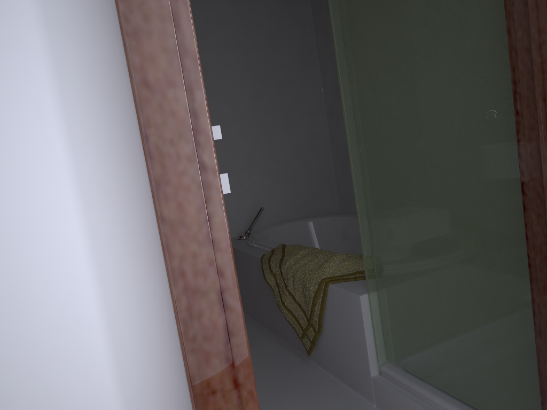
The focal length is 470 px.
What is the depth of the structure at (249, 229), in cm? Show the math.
Edge pixels: (263, 208), (239, 239)
Physical size ≈ 28.1 cm
Size in pixels = √((263 - 239)² + (239 - 208)²) = 39 px
Depth = focal length × physical size / size in pixels = 470 × 28.1 / 39 = 338.6 cm
